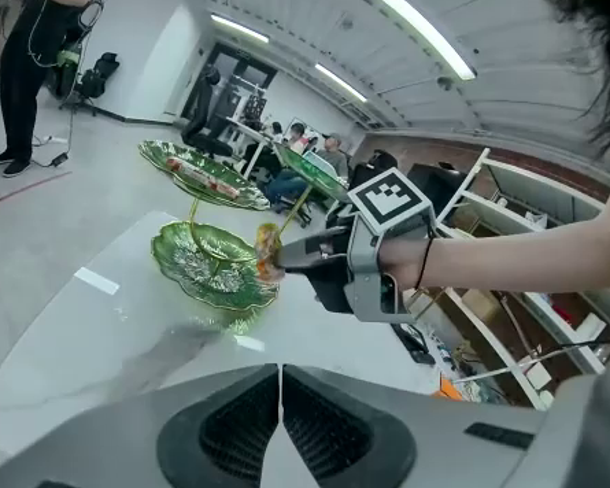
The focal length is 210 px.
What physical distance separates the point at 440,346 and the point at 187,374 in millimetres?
1998

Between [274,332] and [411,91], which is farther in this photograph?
[411,91]

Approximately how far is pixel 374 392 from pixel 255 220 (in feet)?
6.700

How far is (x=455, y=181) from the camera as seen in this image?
223.1 centimetres

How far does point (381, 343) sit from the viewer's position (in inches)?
21.05

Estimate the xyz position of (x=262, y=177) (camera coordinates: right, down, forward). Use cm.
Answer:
(-68.5, -111.2, 332.4)

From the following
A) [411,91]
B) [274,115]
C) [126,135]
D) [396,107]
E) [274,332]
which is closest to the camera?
[274,332]

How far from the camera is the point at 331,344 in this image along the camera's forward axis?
408 millimetres

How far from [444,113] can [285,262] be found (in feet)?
14.078

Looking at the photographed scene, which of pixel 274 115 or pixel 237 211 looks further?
pixel 274 115

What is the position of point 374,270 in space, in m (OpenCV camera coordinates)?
(0.067, 0.025, 0.195)

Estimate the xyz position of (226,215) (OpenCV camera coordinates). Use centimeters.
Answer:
(-67.6, -25.4, 172.3)

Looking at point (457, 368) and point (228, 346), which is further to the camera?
point (457, 368)

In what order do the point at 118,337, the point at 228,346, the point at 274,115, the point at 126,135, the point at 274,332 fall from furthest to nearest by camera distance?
the point at 274,115
the point at 126,135
the point at 274,332
the point at 228,346
the point at 118,337

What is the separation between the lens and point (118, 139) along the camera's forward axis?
180.7cm

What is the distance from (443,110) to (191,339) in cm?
439.0

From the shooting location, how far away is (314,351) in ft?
1.192

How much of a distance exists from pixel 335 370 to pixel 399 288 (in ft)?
0.801

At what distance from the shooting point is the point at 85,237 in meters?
0.637

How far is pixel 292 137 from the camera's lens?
272.8cm

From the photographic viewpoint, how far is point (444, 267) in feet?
0.615

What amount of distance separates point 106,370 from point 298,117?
5677mm

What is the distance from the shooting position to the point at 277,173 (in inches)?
118.71
